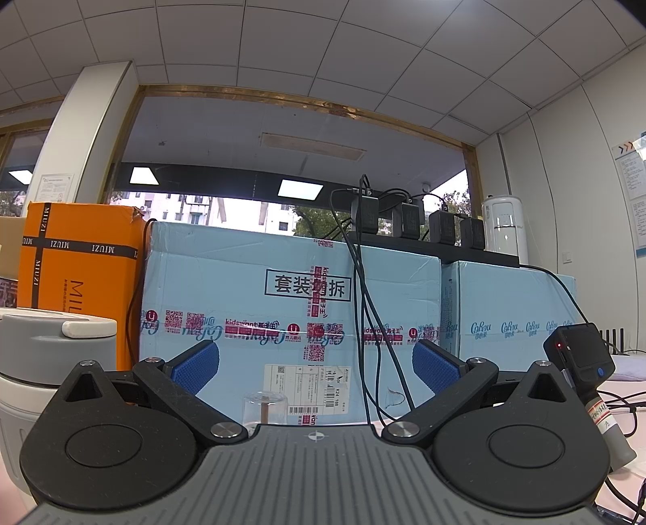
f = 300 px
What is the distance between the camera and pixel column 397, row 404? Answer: Roughly 0.45 metres
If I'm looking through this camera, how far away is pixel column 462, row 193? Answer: Roughly 3.12 metres
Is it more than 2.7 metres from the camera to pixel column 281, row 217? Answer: Yes
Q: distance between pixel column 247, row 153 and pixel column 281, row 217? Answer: Roughly 0.95 metres
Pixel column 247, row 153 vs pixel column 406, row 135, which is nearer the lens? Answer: Pixel column 406, row 135
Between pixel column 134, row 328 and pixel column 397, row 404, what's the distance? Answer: Roughly 0.42 metres
